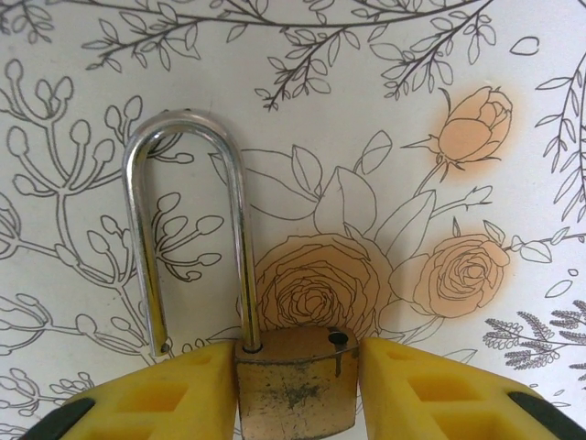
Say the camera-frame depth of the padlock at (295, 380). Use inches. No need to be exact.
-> 3 in
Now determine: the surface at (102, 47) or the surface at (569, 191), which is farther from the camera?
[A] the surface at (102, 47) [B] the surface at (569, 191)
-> B
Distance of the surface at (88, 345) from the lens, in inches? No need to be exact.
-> 3 in
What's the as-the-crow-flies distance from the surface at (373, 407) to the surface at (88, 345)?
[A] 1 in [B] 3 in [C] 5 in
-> B
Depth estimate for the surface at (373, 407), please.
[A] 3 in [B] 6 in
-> A
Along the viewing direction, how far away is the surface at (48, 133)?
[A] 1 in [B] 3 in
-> B
